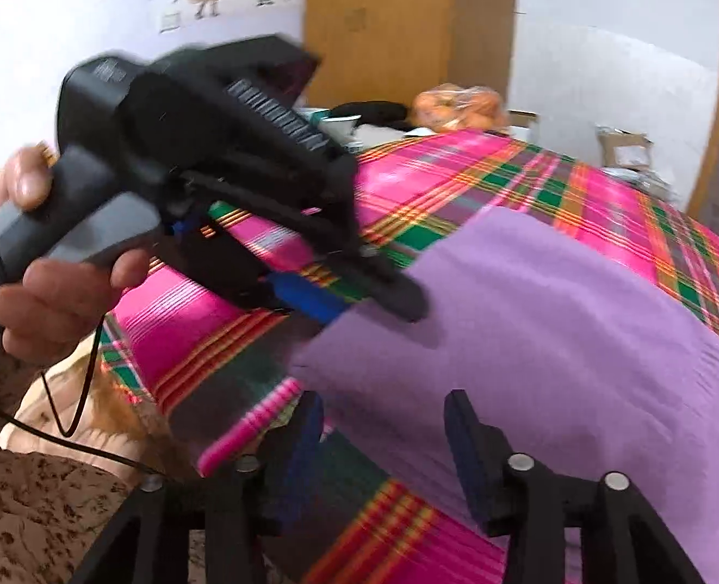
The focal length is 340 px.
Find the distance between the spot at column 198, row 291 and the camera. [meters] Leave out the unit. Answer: 0.236
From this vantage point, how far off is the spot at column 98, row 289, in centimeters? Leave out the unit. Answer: 10.0
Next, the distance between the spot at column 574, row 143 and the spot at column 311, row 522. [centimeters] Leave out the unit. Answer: 160.9
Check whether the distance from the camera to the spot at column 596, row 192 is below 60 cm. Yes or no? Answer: Yes.
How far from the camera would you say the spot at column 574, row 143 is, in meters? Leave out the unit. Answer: 1.152
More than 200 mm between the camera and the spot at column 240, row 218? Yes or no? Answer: Yes.
